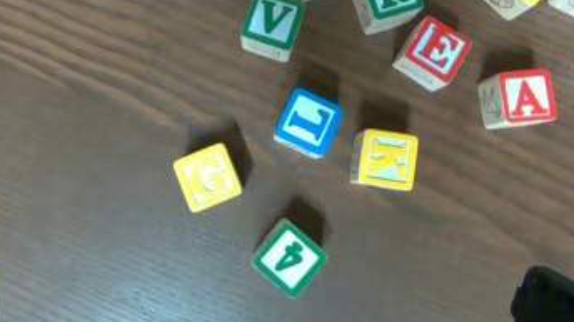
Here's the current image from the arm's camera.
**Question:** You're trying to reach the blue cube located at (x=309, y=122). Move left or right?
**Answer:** The blue cube located at (x=309, y=122)? right.

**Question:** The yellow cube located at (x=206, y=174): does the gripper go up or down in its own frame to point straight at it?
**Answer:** Move the gripper down.

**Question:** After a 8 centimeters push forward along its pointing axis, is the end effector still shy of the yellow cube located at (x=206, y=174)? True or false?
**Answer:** True.

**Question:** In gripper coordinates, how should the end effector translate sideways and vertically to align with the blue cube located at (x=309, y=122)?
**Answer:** The gripper should go 3.4 centimeters to the right and 6.7 centimeters down.

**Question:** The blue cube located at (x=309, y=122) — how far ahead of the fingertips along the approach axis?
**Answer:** Something like 19.5 centimeters.

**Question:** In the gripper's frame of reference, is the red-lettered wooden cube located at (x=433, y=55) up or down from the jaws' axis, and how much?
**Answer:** Move the gripper 3.6 centimeters down.

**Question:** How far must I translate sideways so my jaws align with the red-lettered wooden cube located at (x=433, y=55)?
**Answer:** Best guess: 10.4 centimeters to the right.

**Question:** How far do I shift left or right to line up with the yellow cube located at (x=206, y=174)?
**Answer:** Should be 2.3 centimeters to the left.

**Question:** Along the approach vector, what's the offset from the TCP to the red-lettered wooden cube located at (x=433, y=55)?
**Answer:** Around 21.6 centimeters forward.

